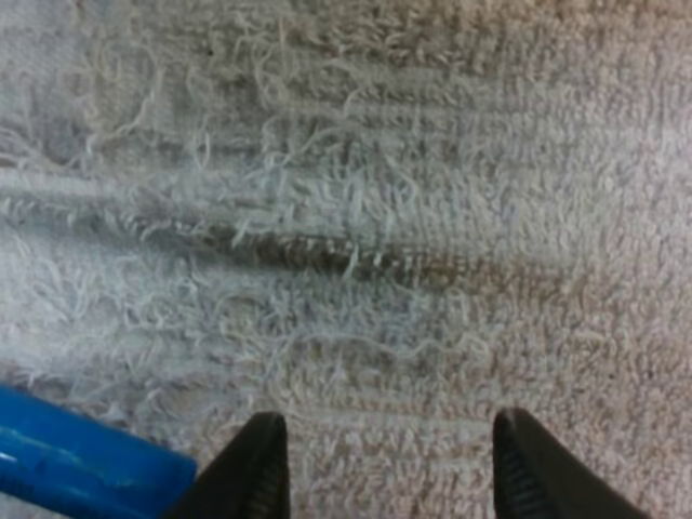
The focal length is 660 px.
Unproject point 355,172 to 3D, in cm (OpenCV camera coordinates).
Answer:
(0.0, -2.0, 13.5)

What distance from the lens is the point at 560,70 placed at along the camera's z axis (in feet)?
0.452

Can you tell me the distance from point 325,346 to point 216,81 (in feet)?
0.190

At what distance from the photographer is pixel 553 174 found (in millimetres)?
141

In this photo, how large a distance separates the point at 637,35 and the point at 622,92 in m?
0.012

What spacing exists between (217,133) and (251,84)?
0.012 m

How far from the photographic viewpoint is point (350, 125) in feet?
0.437

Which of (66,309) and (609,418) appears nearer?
(66,309)

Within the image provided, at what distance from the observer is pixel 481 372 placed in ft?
0.478

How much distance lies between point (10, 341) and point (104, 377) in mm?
19

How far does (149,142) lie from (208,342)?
0.041m

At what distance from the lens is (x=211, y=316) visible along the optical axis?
135 millimetres

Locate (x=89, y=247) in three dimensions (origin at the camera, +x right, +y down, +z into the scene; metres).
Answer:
(-0.052, -0.005, 0.129)

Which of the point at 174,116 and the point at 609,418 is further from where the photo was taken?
the point at 609,418

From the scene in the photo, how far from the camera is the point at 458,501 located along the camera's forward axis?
150 mm

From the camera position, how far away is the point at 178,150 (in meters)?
0.129

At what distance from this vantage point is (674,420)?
0.154m

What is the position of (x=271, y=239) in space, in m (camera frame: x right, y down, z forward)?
(-0.017, -0.006, 0.134)

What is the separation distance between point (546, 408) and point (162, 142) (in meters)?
0.100

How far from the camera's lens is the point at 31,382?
13.2 cm
